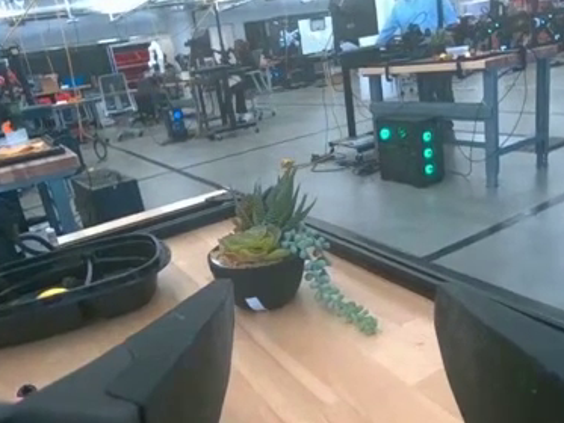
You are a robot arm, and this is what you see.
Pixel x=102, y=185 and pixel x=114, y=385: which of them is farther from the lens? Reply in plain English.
Pixel x=102, y=185 is farther.

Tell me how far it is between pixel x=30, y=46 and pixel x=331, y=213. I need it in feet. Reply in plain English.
Close to 9.8 ft.

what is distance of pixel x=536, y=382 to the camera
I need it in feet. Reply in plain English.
That's 0.2 ft.

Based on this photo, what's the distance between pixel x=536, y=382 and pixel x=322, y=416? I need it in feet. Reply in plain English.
Around 1.0 ft, point to point.

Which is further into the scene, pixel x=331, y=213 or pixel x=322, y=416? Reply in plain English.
Pixel x=331, y=213 is further.

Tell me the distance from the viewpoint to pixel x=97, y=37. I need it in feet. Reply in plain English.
Approximately 14.2 ft.

